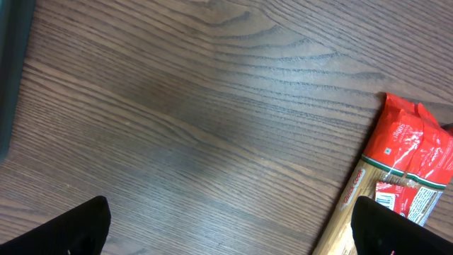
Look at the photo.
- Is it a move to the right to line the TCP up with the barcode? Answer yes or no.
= yes
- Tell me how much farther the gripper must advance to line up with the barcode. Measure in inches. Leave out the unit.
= 3.6
